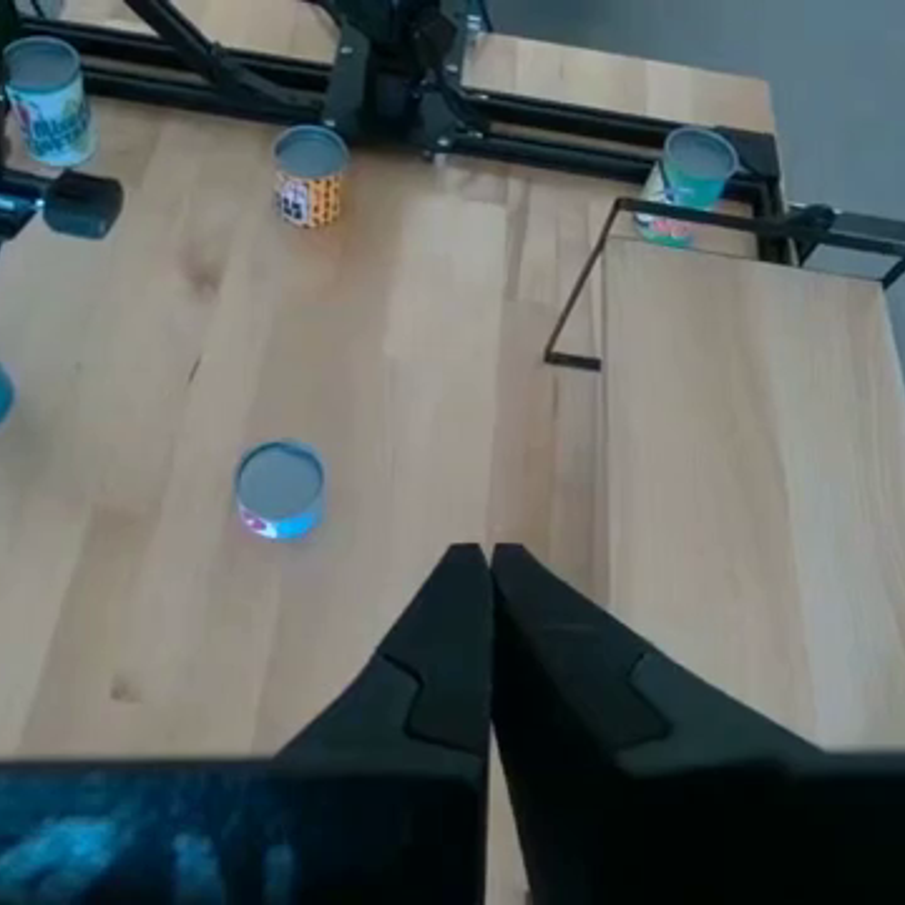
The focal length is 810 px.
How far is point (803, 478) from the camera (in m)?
0.479
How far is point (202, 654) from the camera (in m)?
0.541
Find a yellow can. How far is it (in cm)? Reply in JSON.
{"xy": [310, 149], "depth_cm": 69.0}
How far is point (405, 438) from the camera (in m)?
0.635
